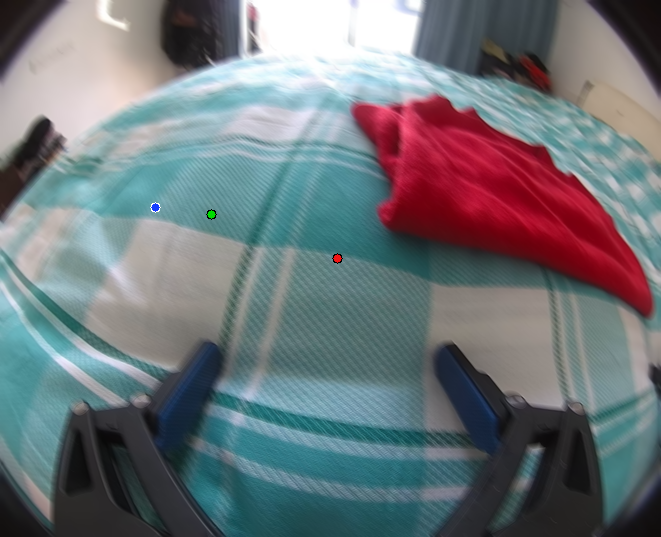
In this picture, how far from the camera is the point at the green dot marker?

About 12.1 cm from the camera.

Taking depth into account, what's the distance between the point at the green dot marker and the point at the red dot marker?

Close to 7.0 cm.

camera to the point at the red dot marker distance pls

I'd say 11.5 cm.

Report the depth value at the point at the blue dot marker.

It's 12.2 cm away.

